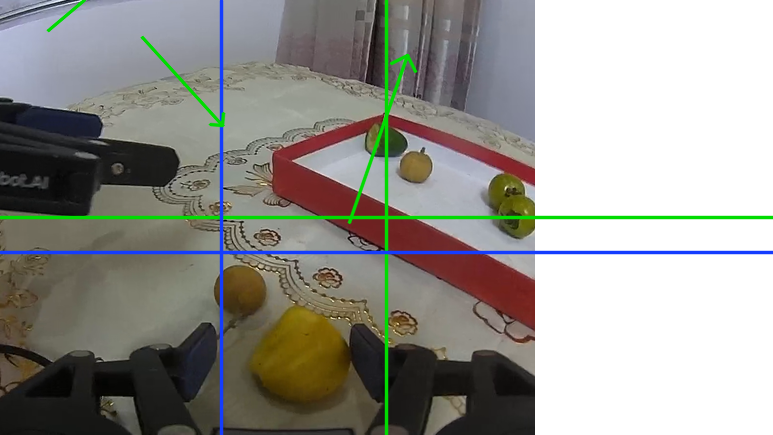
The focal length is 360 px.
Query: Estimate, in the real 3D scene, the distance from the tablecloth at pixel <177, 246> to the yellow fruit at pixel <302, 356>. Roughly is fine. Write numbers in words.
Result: Fourteen centimetres
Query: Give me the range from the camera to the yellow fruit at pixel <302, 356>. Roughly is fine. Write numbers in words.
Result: Twelve centimetres
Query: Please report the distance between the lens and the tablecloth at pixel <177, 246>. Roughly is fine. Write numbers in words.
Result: Twenty-four centimetres
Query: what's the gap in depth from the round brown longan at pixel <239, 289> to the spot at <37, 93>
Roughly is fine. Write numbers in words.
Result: Sixty-eight centimetres
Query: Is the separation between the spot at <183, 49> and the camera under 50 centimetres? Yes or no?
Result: No
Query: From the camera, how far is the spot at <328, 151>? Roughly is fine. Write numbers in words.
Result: Thirty-three centimetres
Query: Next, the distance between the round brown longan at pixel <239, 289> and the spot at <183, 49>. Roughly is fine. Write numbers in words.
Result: Ninety-six centimetres
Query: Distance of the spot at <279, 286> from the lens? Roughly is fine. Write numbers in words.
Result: Twenty-one centimetres
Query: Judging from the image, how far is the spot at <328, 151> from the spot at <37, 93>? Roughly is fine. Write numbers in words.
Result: Ninety-five centimetres
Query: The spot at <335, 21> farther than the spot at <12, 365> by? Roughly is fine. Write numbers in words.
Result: Seventy centimetres
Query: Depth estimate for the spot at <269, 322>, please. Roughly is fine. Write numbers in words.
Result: Eighteen centimetres
